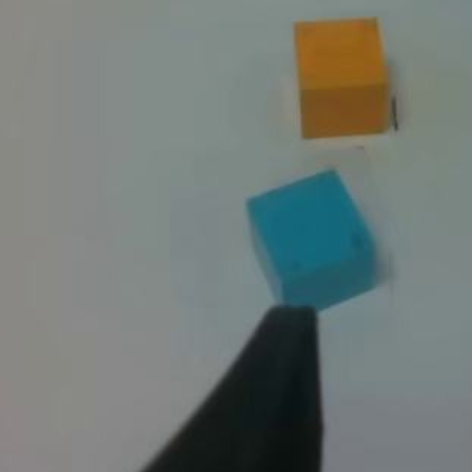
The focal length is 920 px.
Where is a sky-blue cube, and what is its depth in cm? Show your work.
Position in the image: (311, 236)
Opposite edges: (290, 184), (337, 303)
Apparent size = sqrt((337 - 290)**2 + (303 - 184)**2) = 128 px
Physical size ~ 5.3 cm
Distance = focal length * physical size / apparent size = 920 * 5.3 / 128 = 38.1 cm
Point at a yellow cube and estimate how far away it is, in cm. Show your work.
Position in the image: (342, 72)
Opposite edges: (338, 19), (346, 136)
Apparent size = sqrt((346 - 338)**2 + (136 - 19)**2) = 117 px
Physical size ~ 5.6 cm
Distance = focal length * physical size / apparent size = 920 * 5.6 / 117 = 44.0 cm
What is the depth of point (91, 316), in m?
0.382
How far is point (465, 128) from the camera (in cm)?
45.1
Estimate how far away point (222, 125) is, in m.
0.446
